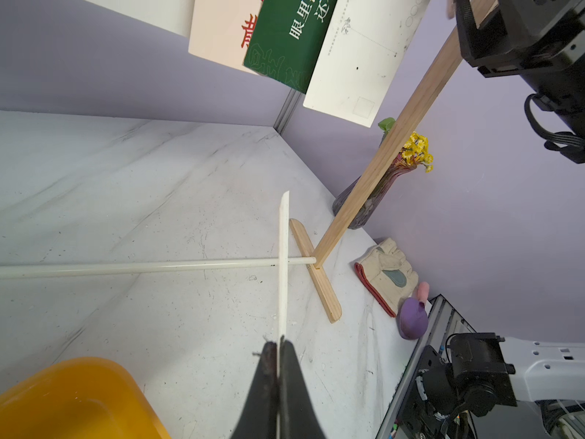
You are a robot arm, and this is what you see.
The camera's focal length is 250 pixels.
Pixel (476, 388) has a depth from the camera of 0.359 m.
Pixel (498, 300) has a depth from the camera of 0.635 m.
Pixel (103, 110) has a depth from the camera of 0.502 m.
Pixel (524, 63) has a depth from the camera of 0.205 m.
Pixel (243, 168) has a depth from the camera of 0.621 m.
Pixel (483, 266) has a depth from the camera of 0.637 m.
